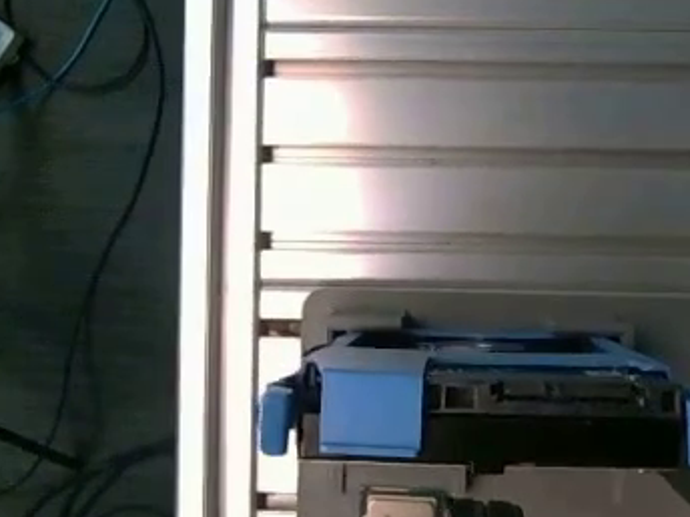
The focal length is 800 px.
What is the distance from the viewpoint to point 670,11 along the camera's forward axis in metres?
0.34

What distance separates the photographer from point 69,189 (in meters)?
1.26

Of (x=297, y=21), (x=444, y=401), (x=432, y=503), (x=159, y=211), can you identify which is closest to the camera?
(x=444, y=401)

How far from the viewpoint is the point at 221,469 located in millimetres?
380

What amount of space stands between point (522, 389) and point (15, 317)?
3.968 feet

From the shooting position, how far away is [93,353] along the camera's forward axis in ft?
4.15

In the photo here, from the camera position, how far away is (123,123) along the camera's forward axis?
1251 mm

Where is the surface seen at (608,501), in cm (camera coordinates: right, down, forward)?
(11.8, 10.9, 34.6)

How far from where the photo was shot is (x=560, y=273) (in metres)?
0.35

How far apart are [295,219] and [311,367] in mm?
151

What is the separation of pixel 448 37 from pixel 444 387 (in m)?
0.20

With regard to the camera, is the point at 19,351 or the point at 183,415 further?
the point at 19,351

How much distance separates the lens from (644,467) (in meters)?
0.20

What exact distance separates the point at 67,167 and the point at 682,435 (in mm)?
1198

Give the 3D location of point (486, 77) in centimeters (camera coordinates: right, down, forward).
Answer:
(6.5, -8.3, 35.6)

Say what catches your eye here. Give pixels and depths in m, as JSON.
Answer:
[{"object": "ribbed metal table", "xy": [658, 41], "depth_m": 0.344}]

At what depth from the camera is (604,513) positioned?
13.62 inches

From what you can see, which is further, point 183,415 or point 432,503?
point 183,415
